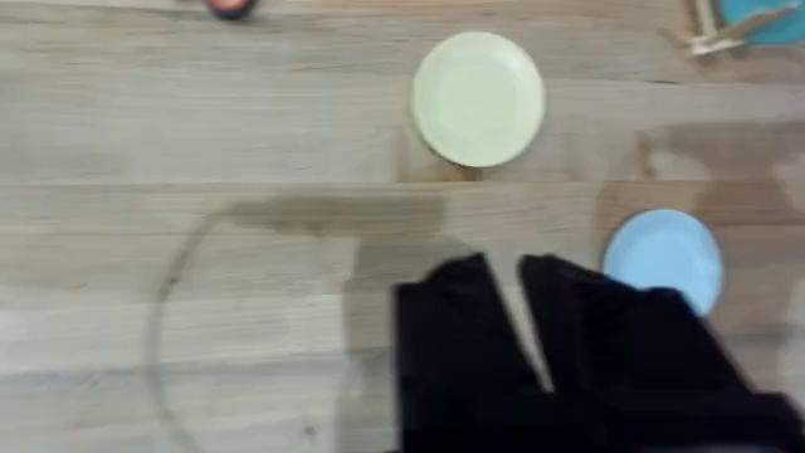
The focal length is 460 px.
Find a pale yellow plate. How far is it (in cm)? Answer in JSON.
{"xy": [479, 88], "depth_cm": 39.2}
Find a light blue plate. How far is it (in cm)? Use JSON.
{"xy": [660, 256], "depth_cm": 41.7}
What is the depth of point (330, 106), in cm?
37.9
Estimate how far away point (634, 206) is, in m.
0.417
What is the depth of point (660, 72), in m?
0.421
